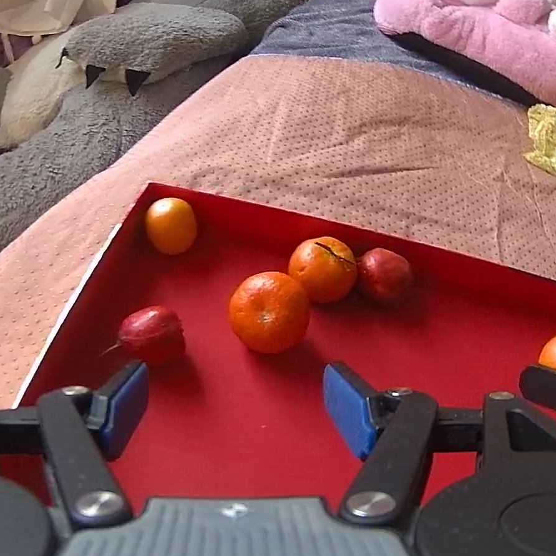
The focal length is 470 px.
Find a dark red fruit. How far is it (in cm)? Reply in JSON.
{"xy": [383, 277], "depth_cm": 25.6}
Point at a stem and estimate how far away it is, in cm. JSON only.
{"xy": [333, 253], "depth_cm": 25.5}
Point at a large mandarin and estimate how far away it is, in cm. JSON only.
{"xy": [269, 312], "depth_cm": 22.1}
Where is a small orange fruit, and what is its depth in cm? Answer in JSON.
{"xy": [171, 225], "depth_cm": 26.8}
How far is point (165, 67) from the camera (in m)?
0.73
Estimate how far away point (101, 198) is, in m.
0.33
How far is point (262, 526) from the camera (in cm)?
5.6
